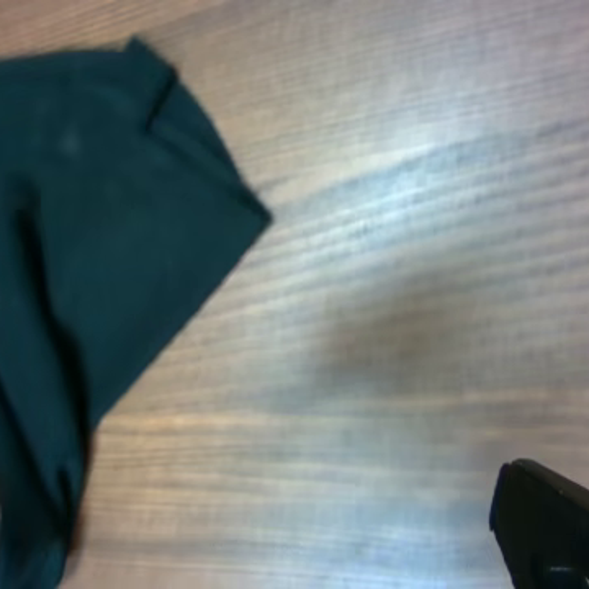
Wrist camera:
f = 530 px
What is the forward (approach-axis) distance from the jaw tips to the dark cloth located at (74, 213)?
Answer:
21.5 cm
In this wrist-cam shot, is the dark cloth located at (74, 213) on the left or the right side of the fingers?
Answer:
left
